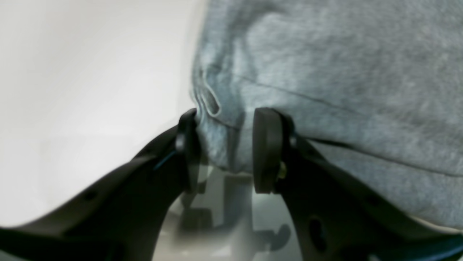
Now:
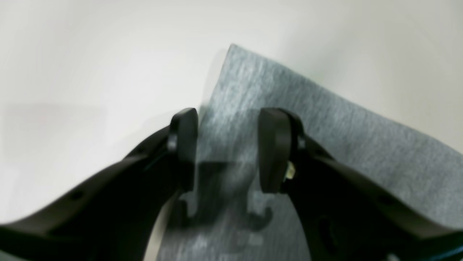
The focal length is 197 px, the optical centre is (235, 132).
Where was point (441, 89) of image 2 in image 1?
out of view
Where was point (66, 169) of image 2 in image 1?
[24, 14]
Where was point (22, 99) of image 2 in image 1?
out of view
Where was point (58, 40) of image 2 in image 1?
out of view
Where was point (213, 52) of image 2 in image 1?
out of view
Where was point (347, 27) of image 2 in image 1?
out of view
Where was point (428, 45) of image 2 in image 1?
out of view
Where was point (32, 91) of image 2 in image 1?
out of view
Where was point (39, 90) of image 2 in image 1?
out of view
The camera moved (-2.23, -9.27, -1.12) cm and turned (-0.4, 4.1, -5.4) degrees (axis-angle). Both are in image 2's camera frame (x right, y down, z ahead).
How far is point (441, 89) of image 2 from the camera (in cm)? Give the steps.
Match in image 1: out of view, so can't triangulate
Estimated depth ≈ 15.9 cm
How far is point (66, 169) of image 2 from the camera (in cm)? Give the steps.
Match in image 1: (24, 14)
Lens distortion: too large to triangulate
Estimated depth ≈ 10.3 cm
